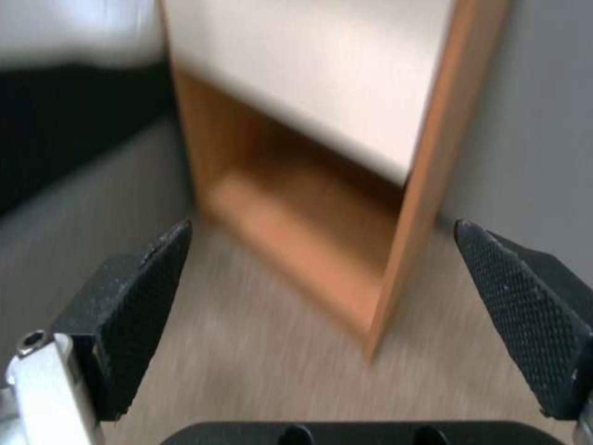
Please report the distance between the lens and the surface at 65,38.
Around 0.346 meters.
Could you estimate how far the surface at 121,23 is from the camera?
The surface at 121,23 sits about 0.393 meters away.
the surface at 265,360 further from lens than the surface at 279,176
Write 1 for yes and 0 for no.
0
